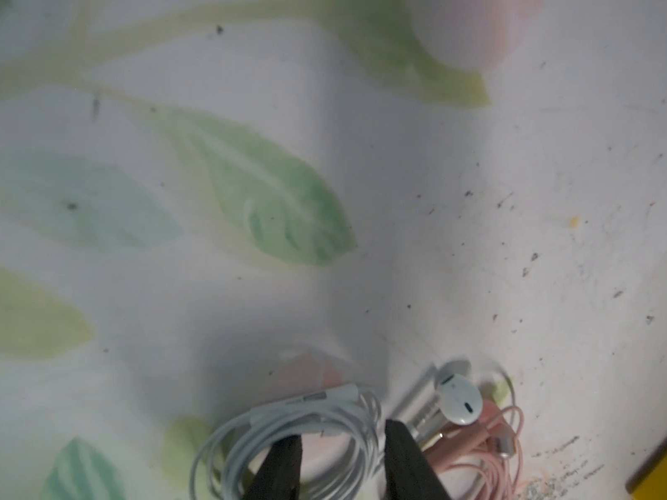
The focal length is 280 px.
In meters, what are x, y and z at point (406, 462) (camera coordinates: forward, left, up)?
(0.068, -0.019, -0.051)

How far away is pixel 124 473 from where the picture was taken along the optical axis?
8.1 cm

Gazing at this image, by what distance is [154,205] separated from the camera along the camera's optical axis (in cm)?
7.0

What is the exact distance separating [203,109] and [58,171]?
3.3 centimetres

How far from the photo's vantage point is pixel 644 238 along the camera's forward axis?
0.401ft

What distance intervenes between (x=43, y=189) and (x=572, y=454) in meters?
0.246

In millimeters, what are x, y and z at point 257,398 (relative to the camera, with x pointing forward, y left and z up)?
(88, 24, -45)

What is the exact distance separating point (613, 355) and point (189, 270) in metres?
0.198

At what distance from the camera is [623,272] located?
4.87 inches

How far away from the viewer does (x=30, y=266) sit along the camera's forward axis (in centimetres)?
6.6

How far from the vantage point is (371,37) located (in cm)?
7.5

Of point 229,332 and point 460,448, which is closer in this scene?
point 229,332

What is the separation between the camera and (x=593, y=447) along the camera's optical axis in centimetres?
15.2

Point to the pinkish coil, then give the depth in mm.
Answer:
[497,437], 103 mm

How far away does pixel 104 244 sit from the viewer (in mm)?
69

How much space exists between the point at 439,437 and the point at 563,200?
3.86 inches

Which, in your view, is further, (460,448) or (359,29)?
(460,448)

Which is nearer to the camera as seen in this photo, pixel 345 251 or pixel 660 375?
pixel 345 251
